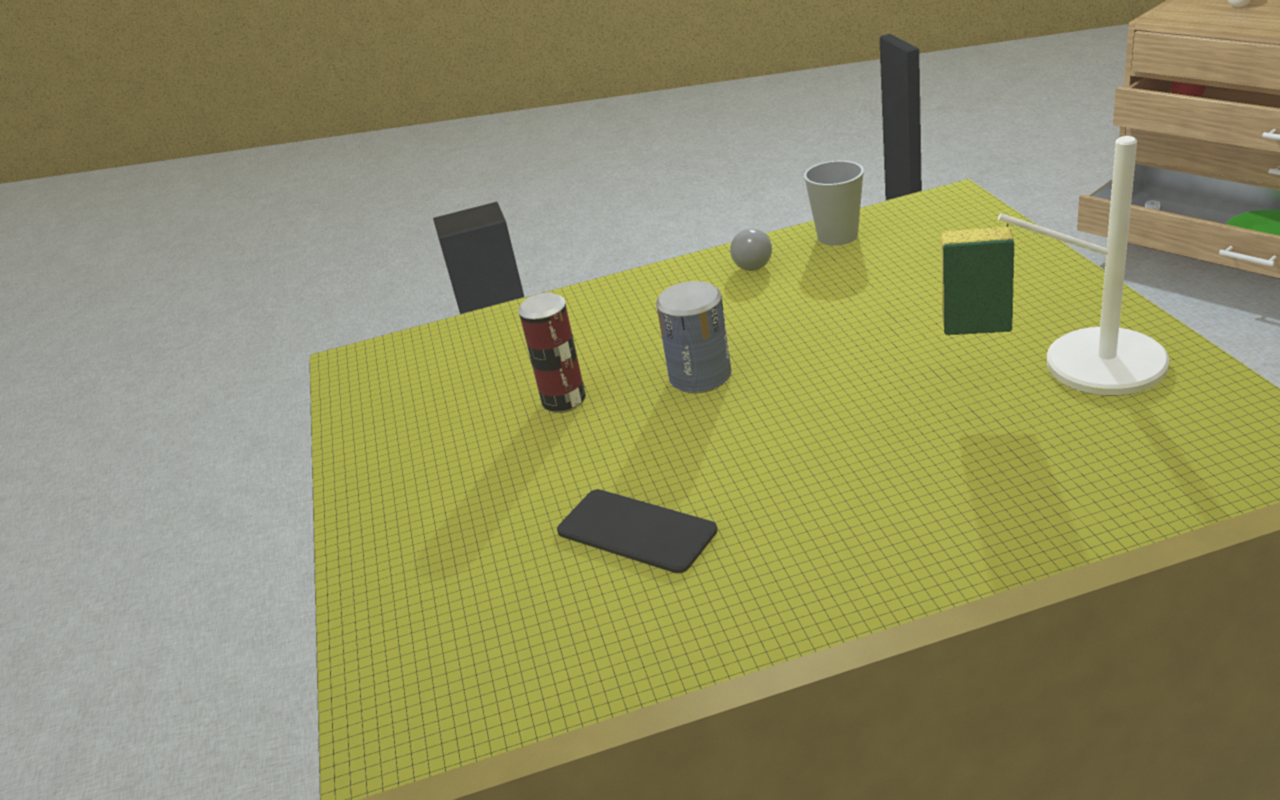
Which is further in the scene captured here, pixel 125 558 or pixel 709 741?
pixel 125 558

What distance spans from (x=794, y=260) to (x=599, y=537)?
0.59 metres

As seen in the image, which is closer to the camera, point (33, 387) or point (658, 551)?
point (658, 551)

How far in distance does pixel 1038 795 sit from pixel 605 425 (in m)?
0.64

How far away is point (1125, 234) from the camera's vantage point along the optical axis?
1096 mm

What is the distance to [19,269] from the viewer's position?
399.0 cm

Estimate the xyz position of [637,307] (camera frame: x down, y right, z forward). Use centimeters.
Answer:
(-12.2, -0.3, 146.2)

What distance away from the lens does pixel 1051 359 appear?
3.911 ft

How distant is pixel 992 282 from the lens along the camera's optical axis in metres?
1.12

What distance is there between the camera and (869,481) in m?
1.09

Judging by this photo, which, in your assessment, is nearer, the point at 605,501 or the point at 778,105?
the point at 605,501

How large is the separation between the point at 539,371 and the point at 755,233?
39.0cm

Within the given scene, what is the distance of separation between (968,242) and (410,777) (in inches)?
28.46

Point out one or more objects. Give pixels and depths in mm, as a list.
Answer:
- sponge (977,280): 1124 mm
- phone (638,530): 1075 mm

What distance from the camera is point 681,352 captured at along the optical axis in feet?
4.07

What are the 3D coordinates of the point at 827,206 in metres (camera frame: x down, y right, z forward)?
(-0.259, 0.251, 1.480)

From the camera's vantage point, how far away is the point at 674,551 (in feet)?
3.42

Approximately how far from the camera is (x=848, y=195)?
1469 mm
